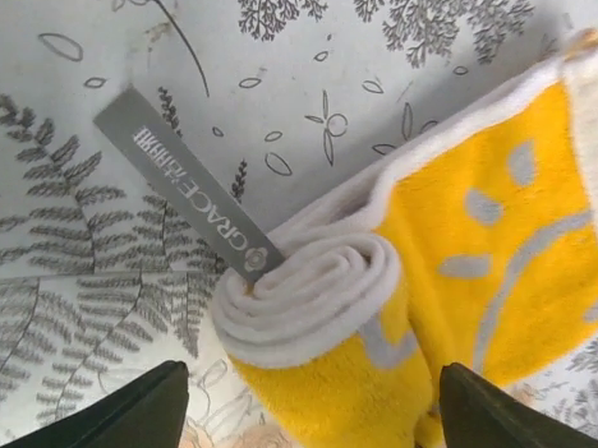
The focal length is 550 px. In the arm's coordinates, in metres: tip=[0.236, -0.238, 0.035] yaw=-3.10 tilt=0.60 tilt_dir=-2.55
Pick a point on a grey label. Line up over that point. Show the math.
Grey label: pixel (129, 121)
Where the gripper would land: (312, 374)
Offset right in the image ≈ -0.028 m
Offset up in the image ≈ 0.063 m
Image right, in the arm's axes = (cos(yaw), sin(yaw)) = (cos(-3.10), sin(-3.10)) = (-0.999, -0.042)
Image up, in the arm's axes = (-sin(yaw), cos(yaw)) = (0.042, -0.999)
Move = offset right · image right + offset up · image up = -0.028 · (-0.999, -0.042) + 0.063 · (0.042, -0.999) = (0.031, -0.062) m
Target = tip + move = (0.236, -0.238) + (0.031, -0.062) = (0.267, -0.300) m
Length of the move = √(0.031² + (-0.062)²) = 0.069 m
Already lined up (within 0.02 m)? 0.069 ≥ 0.02, so no
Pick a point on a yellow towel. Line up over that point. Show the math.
Yellow towel: pixel (468, 262)
Where the gripper would land: (312, 374)
Offset right in the image ≈ 0.071 m
Offset up in the image ≈ 0.007 m
Image right, in the arm's axes = (cos(yaw), sin(yaw)) = (cos(-3.10), sin(-3.10)) = (-0.999, -0.042)
Image up, in the arm's axes = (-sin(yaw), cos(yaw)) = (0.042, -0.999)
Move = offset right · image right + offset up · image up = 0.071 · (-0.999, -0.042) + 0.007 · (0.042, -0.999) = (-0.071, -0.010) m
Target = tip + move = (0.236, -0.238) + (-0.071, -0.010) = (0.165, -0.248) m
Length of the move = √((-0.071)² + (-0.010)²) = 0.072 m
Already lined up (within 0.02 m)? 0.072 ≥ 0.02, so no
